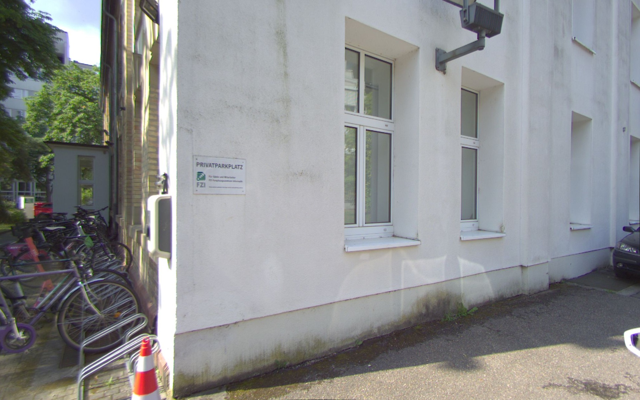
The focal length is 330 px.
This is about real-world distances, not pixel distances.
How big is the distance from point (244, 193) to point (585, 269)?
7.83 metres

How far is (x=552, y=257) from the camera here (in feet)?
19.5

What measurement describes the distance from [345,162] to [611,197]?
27.7 feet

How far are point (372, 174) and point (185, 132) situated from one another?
4819 mm

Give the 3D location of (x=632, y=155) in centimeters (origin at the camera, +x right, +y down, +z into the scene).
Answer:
(950, -139, 1007)

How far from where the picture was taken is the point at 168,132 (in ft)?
23.0

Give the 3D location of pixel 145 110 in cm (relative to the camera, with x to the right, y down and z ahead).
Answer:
(-601, -298, 1114)

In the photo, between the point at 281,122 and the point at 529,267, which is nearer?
the point at 281,122

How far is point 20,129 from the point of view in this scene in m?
15.8

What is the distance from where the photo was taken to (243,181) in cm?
344

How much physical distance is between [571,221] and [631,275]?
1948 millimetres

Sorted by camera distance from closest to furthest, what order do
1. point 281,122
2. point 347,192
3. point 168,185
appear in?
point 281,122 < point 347,192 < point 168,185

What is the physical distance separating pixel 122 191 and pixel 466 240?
1546 centimetres

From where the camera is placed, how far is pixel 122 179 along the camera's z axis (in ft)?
49.7

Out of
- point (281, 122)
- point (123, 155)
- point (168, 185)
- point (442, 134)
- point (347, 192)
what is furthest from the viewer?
point (123, 155)

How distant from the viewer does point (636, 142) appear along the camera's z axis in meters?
9.96

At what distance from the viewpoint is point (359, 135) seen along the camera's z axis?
11.1ft

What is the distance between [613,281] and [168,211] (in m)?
9.18

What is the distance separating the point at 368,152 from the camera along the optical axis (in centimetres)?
345

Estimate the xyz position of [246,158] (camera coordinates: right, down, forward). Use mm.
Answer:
(-771, -428, 3340)

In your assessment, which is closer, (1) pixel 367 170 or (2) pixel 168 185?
(1) pixel 367 170

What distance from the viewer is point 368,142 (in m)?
3.43

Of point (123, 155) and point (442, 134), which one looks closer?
point (442, 134)
